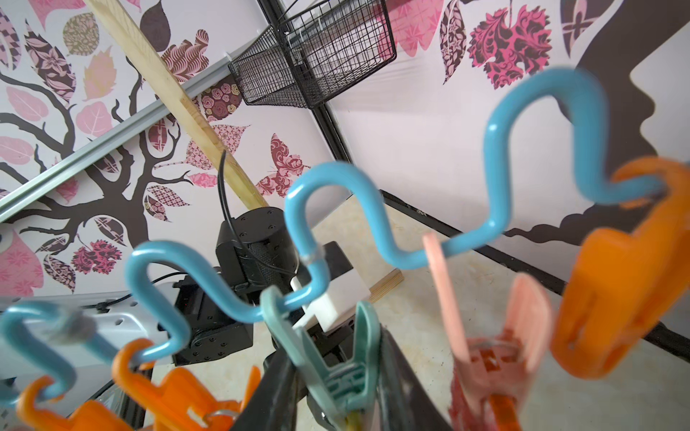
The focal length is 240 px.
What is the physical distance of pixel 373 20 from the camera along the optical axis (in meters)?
0.327

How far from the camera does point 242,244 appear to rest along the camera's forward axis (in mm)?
227

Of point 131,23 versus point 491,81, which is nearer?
point 131,23

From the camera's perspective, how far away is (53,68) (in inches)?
17.48

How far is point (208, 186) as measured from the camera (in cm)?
62.4

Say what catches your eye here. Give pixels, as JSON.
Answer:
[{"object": "green peg", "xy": [336, 374]}, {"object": "hanger", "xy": [494, 176]}]

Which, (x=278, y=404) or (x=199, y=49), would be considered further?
(x=199, y=49)

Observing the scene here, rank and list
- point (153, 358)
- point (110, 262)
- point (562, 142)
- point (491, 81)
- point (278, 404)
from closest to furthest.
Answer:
point (278, 404) → point (153, 358) → point (562, 142) → point (491, 81) → point (110, 262)

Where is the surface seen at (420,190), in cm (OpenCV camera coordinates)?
(19.4, -3.6, 55.9)

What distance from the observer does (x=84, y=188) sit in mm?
513

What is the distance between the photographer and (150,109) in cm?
49.9

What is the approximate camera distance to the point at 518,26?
9.80 inches

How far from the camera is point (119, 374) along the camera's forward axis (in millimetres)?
77

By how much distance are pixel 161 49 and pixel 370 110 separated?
457 mm

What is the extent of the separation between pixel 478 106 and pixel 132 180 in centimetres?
69.6

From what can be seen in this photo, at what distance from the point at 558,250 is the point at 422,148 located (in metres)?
0.259

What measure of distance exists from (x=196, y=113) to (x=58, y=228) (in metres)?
0.521

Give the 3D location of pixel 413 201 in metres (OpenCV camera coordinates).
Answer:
(0.195, -0.014, 0.610)
